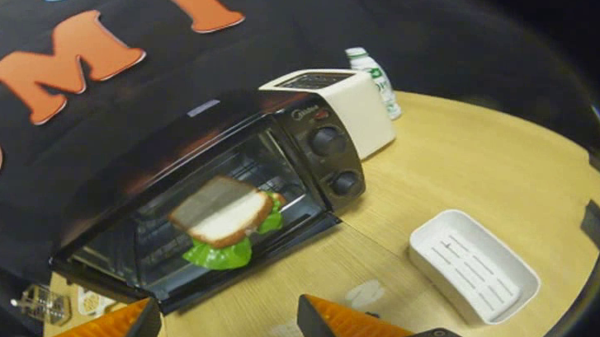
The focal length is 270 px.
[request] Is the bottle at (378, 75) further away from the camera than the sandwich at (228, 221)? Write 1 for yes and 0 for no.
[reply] 1
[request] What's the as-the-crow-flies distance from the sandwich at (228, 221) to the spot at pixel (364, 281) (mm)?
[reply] 168 millimeters
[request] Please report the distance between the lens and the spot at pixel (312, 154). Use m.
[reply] 0.27 meters
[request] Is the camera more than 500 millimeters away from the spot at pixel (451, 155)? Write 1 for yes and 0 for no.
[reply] 0
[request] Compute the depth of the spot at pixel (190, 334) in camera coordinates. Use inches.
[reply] 10 inches
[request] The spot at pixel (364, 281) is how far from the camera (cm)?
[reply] 26 centimeters
